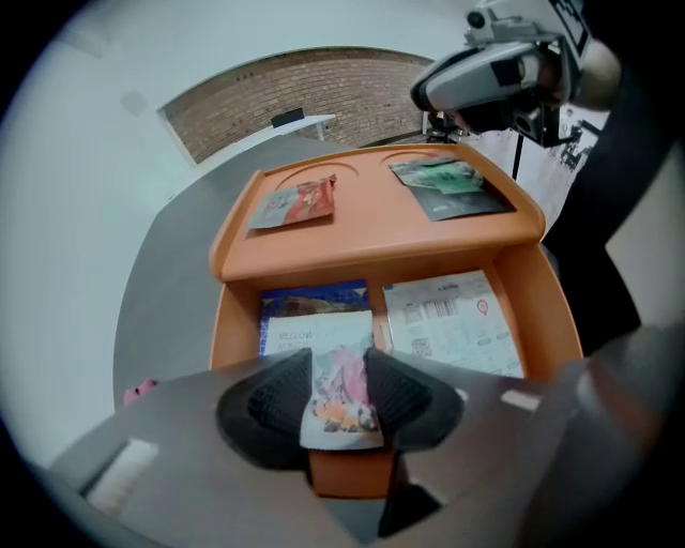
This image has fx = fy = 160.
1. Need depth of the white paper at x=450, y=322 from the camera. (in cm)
10.5
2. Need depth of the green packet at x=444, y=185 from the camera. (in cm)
10.0
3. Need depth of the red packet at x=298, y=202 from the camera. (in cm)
11.0
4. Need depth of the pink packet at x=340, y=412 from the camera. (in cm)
8.4
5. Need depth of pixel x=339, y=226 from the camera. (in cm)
9.7
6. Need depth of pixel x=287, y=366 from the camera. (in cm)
7.0
